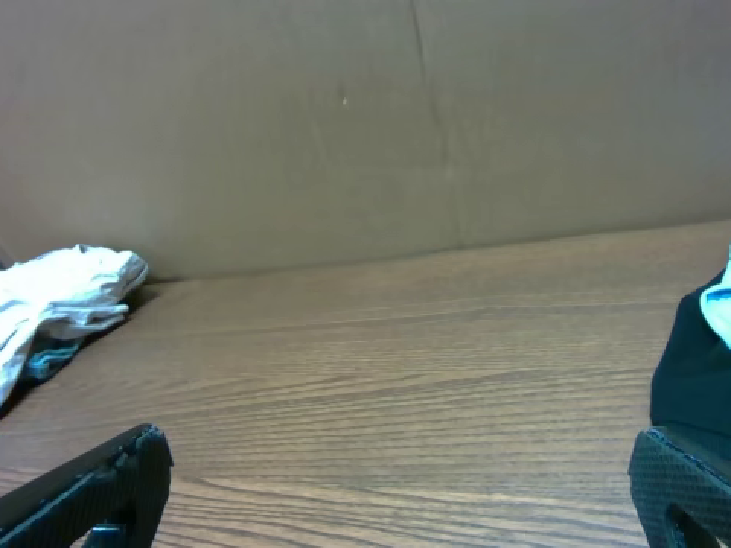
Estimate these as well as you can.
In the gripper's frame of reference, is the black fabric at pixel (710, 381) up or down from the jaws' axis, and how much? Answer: Down: 0.130m
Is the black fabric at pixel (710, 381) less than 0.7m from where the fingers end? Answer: Yes
